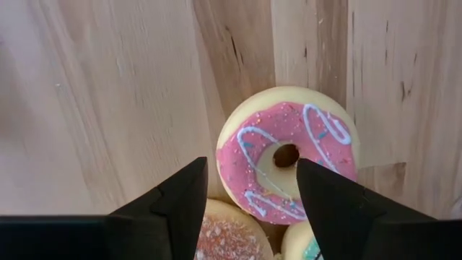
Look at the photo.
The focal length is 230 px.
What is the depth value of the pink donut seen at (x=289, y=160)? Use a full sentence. The range from the camera to the pink donut seen at (x=289, y=160) is 151 millimeters.
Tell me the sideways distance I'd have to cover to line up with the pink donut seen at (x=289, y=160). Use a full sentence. Lining my fingers up with the pink donut seen at (x=289, y=160) takes a sideways move of 26 millimeters to the right.
